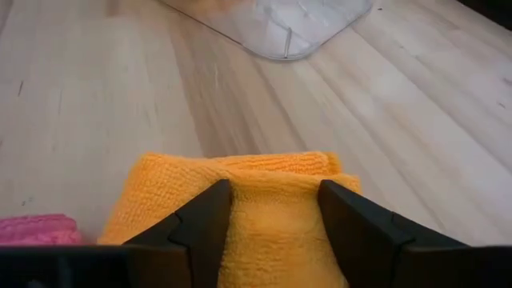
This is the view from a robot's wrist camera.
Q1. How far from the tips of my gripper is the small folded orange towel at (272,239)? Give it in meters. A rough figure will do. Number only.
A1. 0.02

